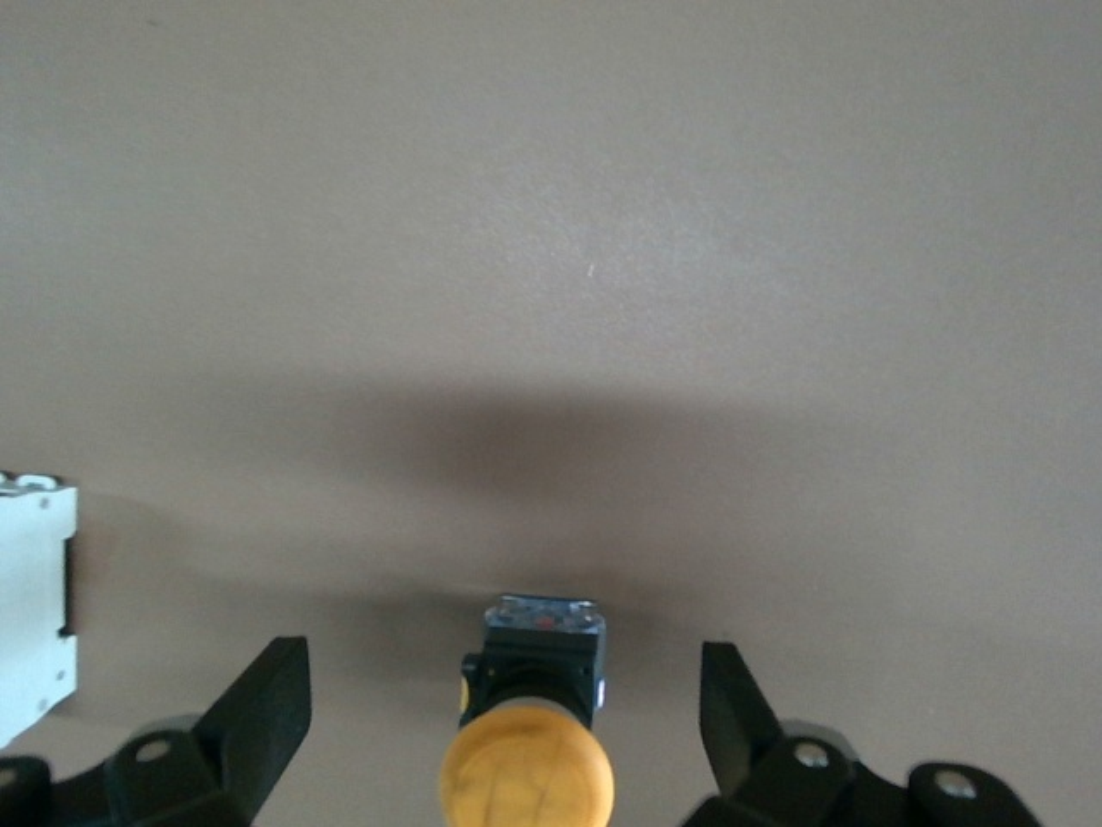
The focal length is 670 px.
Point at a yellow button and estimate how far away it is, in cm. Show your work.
Pixel: (526, 776)
Endpoints: (443, 763), (608, 763)
Size in the image = 608 − 443 = 165 px
True size ≈ 3.6 cm
Distance from the camera = focal length × true size ÷ size in the image = 670 × 3.6 ÷ 165 = 14.6 cm
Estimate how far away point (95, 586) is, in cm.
22.5
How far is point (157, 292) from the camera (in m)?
0.212
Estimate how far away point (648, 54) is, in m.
0.198
